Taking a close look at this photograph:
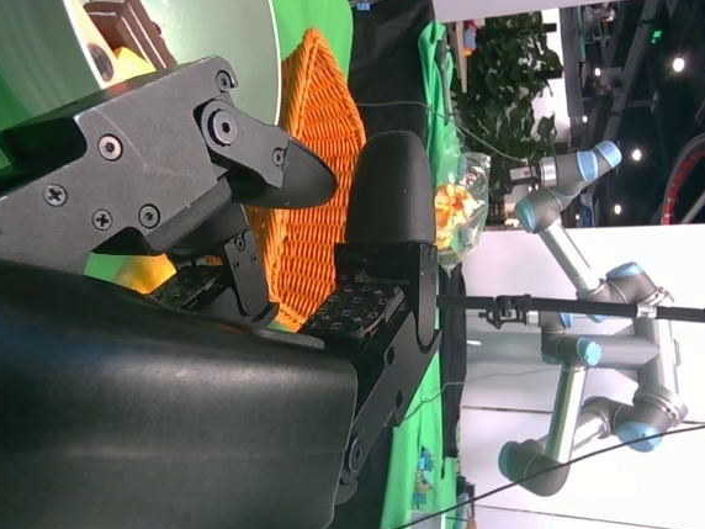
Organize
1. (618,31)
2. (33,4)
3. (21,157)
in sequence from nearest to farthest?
(21,157)
(33,4)
(618,31)

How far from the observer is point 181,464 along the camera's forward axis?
0.072m

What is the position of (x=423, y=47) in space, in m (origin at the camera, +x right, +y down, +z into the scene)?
(0.171, -0.523, 1.138)

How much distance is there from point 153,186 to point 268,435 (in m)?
0.054

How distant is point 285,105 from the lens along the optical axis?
417 mm

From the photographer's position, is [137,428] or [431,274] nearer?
[137,428]

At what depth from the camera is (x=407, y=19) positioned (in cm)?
117.7

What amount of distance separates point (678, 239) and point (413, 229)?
2.132 meters

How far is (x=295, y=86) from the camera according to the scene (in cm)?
42.0

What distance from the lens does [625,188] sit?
17.062 ft

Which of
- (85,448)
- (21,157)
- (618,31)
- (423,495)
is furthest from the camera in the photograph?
(618,31)

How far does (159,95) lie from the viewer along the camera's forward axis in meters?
0.099

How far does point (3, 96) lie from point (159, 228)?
0.715 feet

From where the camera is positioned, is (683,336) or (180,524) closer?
(180,524)

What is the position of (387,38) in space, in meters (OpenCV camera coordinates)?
(0.087, -0.561, 1.175)

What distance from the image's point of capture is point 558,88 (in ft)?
15.091

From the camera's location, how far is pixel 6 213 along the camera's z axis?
7.6cm

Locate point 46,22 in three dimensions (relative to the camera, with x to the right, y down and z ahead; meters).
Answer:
(-0.122, -0.096, 0.189)

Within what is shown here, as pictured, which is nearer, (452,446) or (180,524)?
(180,524)

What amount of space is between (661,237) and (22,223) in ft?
7.255

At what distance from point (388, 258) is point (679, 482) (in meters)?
2.047

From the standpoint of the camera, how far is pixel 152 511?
0.070m

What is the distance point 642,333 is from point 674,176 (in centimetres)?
417.8
